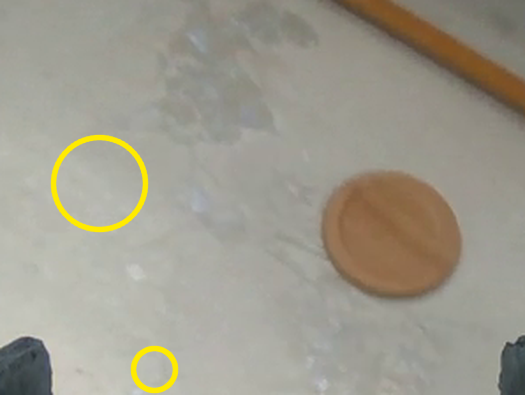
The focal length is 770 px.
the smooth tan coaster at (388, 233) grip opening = 9.2 centimetres
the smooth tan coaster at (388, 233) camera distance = 49.7 centimetres
